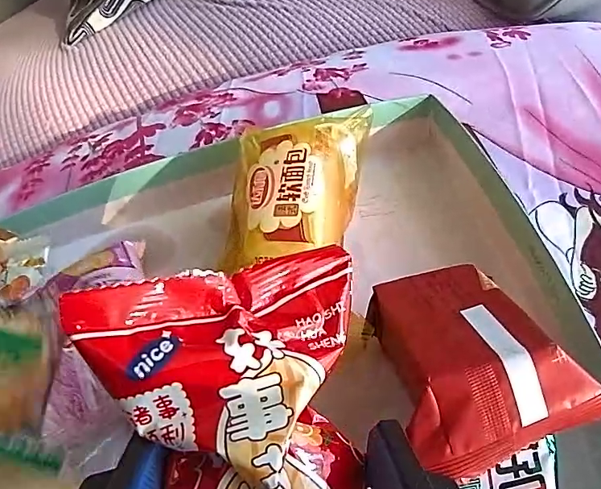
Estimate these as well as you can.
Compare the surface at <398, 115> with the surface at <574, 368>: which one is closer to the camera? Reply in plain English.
Looking at the surface at <398, 115> and the surface at <574, 368>, what sits nearer the lens is the surface at <574, 368>.
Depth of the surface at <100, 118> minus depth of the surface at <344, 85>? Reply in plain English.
The extra depth of the surface at <100, 118> over the surface at <344, 85> is 7.2 cm.
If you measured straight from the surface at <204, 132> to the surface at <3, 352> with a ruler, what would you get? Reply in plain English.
The Euclidean distance from the surface at <204, 132> to the surface at <3, 352> measures 19.4 cm.
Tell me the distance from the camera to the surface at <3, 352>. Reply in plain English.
From the viewpoint of this photo, the surface at <3, 352> is 13.1 cm away.
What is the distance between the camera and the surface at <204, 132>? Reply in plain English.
The photo places the surface at <204, 132> at a depth of 29.3 cm.
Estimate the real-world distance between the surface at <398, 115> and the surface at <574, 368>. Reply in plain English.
The distance separating the surface at <398, 115> and the surface at <574, 368> is roughly 15.9 cm.
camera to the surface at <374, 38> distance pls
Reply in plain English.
The distance between the lens and the surface at <374, 38> is 36.8 cm.
